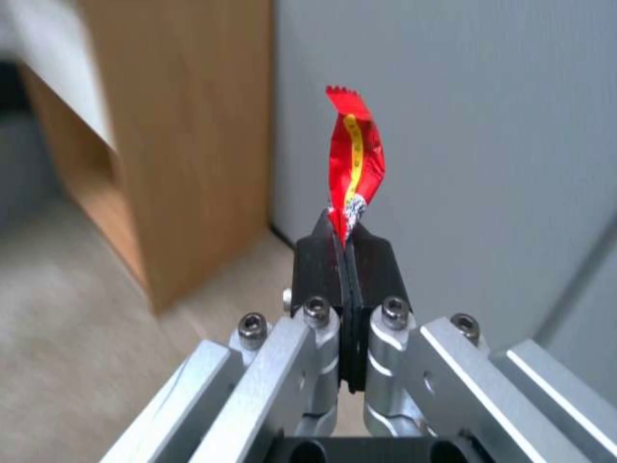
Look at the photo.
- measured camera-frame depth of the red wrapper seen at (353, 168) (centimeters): 12.4
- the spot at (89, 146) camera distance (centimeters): 74.7
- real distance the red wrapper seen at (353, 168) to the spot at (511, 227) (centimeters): 39.1
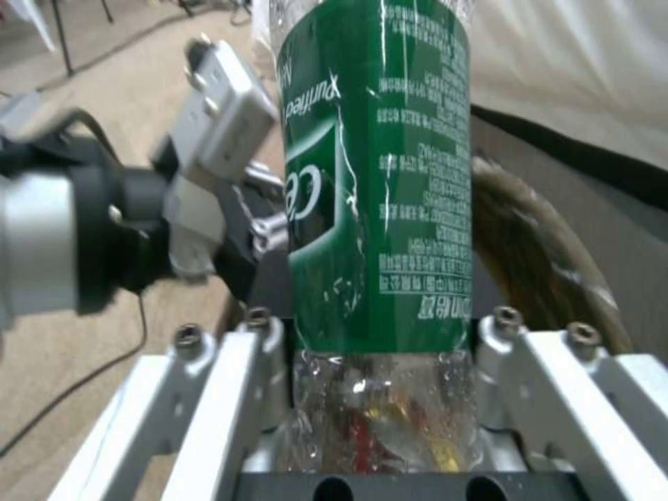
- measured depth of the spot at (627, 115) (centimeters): 42.7
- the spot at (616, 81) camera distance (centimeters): 41.7
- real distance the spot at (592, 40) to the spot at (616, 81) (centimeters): 4.9
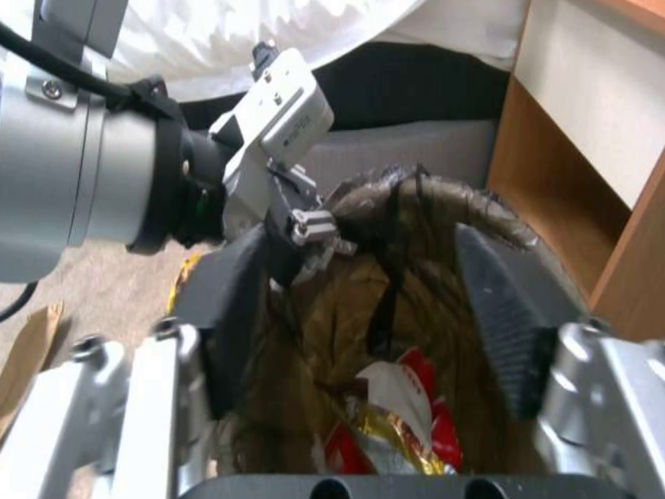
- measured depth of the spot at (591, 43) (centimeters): 49.9
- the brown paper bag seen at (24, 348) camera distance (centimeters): 71.6
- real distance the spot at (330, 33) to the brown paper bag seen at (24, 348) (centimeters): 79.6
